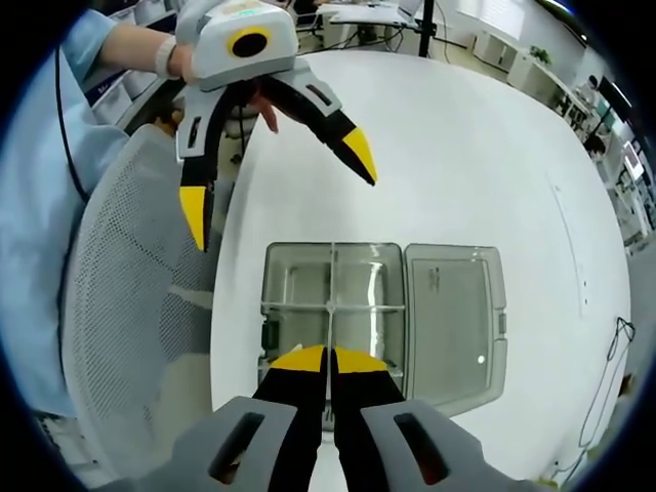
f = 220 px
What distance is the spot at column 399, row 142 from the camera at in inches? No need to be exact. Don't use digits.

eleven inches

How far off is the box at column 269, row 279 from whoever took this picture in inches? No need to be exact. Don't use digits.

seven inches

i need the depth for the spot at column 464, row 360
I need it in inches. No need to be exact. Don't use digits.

six inches

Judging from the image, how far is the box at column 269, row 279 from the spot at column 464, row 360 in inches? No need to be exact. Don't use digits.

eight inches

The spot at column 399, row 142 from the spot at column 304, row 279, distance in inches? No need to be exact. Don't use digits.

nine inches

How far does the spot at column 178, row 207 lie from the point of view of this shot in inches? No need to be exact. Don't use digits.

nine inches

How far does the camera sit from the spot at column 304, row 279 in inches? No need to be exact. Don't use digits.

nine inches

